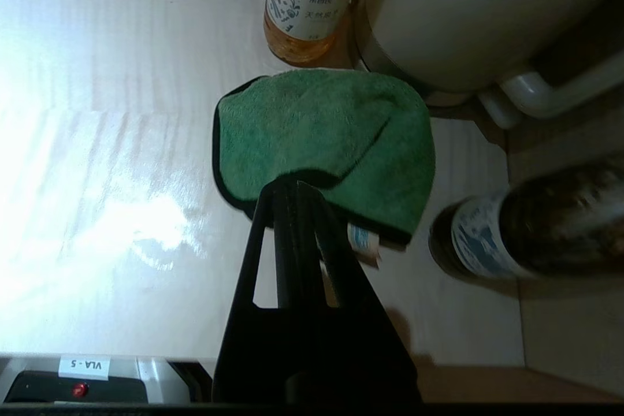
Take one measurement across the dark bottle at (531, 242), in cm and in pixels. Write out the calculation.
Actual span ≈ 5.9 cm
Endpoints: (528, 180), (534, 278)
Span in pixels = sqrt((534 - 528)^2 + (278 - 180)^2) = 98 px
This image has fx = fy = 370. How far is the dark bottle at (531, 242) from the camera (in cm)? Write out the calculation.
Depth = focal length * actual span / span in pixels = 370 * 5.9 / 98 = 22.3 cm
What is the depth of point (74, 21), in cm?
33.1
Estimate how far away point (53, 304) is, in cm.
29.0
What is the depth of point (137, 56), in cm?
33.0
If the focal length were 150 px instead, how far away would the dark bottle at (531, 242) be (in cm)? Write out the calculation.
Depth = focal length * actual span / span in pixels = 150 * 5.9 / 98 = 9.0 cm
